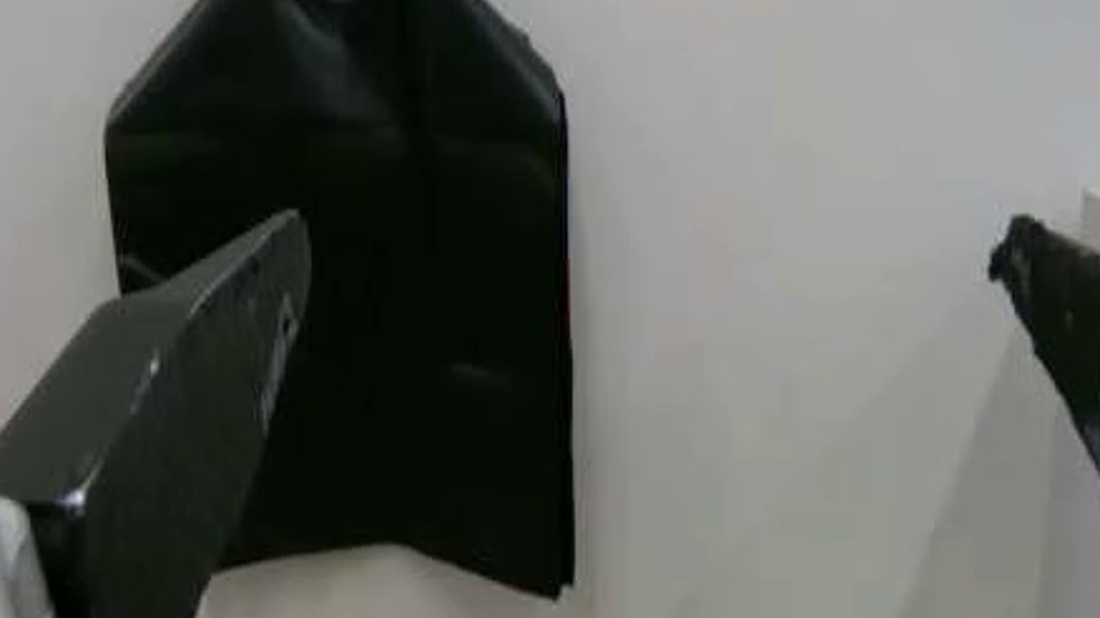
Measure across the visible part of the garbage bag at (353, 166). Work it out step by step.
Actual size ≈ 29.1 cm
Edge pixels: (109, 172), (566, 162)
Size in the image = √((566 - 109)² + (172 - 162)²) = 457 px
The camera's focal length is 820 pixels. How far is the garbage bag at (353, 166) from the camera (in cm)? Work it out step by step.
Distance = focal length · actual size / size in the image = 820 · 29.1 / 457 = 52.2 cm
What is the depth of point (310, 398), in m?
0.567
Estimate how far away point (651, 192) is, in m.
0.568
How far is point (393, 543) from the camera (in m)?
0.600
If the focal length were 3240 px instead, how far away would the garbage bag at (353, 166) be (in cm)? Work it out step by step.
Distance = focal length · actual size / size in the image = 3240 · 29.1 / 457 = 206.3 cm
